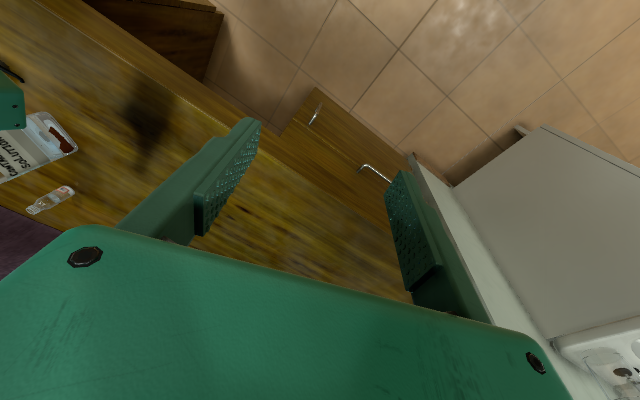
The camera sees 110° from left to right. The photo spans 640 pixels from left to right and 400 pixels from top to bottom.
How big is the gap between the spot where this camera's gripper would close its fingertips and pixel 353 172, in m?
0.490

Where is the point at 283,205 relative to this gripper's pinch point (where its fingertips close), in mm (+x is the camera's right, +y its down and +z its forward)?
(-85, 38, 356)

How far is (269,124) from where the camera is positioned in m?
1.180

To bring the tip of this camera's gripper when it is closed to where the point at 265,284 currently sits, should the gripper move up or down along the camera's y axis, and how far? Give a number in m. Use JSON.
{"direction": "down", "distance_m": 0.043}

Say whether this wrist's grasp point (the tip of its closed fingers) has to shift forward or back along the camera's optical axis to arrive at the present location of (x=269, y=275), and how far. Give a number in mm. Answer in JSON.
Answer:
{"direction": "back", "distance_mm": 97}

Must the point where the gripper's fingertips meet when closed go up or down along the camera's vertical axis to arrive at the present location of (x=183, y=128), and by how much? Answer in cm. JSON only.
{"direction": "up", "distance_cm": 10.6}

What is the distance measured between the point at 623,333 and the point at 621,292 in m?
0.093

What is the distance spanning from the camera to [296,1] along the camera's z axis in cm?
87.9

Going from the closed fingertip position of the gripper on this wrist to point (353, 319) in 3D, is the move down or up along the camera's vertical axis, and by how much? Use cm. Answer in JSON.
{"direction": "down", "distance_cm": 5.0}

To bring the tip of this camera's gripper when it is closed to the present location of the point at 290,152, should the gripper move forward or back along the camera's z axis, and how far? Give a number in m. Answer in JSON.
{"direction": "forward", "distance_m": 0.340}

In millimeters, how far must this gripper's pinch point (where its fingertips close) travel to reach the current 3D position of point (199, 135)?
374

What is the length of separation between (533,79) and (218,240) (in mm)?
1335

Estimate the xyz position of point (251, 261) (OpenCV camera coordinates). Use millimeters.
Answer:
(-190, 171, 633)

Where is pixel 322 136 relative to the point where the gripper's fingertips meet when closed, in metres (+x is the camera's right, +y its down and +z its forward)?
(0.002, -0.158, 0.513)

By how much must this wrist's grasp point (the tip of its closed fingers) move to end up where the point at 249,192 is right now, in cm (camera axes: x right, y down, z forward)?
(-15.7, 1.0, 34.6)

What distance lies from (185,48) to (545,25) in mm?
1319

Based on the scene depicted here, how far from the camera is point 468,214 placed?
999mm

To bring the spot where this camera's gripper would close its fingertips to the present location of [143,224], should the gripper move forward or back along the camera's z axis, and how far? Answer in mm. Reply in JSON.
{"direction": "back", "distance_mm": 85}

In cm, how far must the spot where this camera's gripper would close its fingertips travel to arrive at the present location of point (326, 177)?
36.5

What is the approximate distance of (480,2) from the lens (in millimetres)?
820
